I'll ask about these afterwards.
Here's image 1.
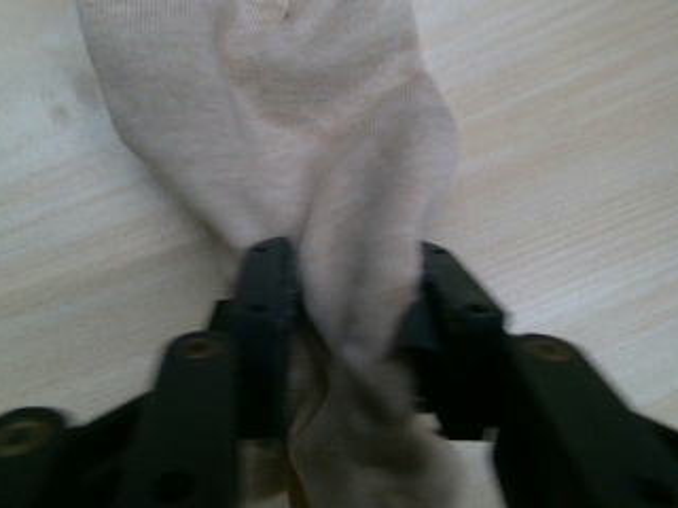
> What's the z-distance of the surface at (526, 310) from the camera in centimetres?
13.2
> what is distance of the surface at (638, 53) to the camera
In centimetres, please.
14.4
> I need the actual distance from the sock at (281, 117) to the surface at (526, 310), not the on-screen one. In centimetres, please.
8.6
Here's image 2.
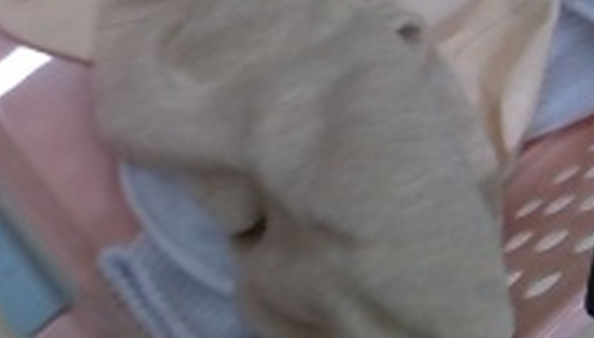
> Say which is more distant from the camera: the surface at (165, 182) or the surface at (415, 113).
surface at (165, 182)
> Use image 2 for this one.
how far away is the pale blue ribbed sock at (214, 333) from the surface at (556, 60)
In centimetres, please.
13.5
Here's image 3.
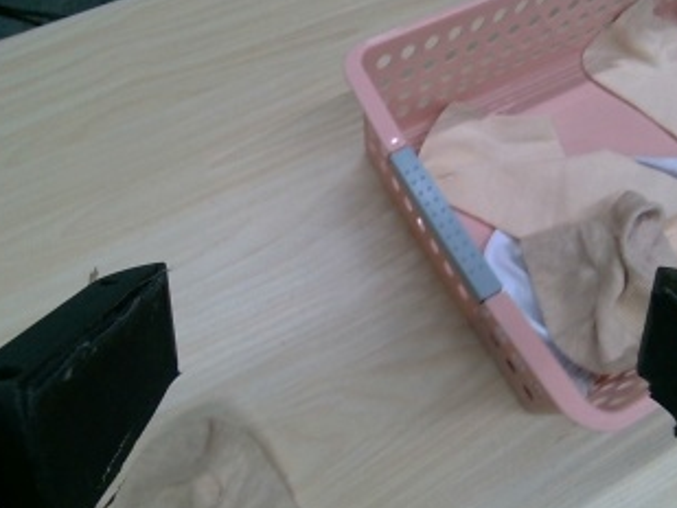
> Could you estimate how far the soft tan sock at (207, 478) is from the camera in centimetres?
24.7
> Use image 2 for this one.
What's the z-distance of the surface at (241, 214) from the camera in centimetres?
19.6
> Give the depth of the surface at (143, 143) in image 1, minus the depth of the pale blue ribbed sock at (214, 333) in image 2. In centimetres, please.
-10.6
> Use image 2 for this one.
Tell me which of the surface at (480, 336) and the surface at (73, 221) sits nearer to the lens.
surface at (480, 336)
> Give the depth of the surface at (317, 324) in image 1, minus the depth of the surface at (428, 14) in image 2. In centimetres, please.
-12.3
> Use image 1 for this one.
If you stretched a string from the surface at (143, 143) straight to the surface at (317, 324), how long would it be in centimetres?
5.0
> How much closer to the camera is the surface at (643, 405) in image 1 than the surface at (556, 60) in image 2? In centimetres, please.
9.6
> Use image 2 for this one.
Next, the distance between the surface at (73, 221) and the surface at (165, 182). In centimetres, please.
3.2
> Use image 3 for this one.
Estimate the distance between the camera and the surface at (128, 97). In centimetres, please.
34.2
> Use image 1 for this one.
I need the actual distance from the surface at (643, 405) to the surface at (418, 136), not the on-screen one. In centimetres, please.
10.7
